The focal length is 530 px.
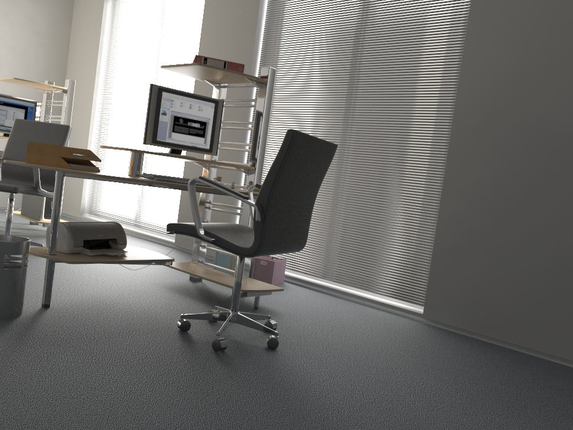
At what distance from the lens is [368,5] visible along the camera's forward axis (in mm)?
4115

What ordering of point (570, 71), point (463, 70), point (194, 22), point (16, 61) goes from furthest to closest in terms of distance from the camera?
point (16, 61)
point (194, 22)
point (463, 70)
point (570, 71)

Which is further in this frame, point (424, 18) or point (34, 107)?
point (34, 107)

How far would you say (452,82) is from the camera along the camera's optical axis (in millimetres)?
3640

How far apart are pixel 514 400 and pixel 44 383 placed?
1.92 m

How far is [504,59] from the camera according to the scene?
335cm

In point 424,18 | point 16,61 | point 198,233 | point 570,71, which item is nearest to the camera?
point 198,233

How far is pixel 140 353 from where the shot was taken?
2.26 metres

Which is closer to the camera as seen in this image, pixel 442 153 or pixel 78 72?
pixel 442 153

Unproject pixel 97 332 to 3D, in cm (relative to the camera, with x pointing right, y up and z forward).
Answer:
(-88, -55, 247)

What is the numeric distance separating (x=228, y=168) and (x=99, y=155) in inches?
144

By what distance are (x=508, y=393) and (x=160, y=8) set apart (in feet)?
17.4

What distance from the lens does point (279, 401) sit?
1967 millimetres

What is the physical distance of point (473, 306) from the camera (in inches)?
134

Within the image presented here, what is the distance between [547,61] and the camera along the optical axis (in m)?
3.19

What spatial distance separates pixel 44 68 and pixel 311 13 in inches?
165

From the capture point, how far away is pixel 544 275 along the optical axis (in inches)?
124

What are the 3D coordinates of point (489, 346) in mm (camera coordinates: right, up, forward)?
(1222, -795, 3201)

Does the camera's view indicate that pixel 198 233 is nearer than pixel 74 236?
Yes

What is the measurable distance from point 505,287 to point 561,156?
85 centimetres

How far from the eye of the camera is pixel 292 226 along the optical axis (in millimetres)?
2601

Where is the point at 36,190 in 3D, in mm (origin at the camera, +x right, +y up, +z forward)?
(-1885, 186, 3952)

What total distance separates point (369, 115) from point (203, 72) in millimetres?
1344
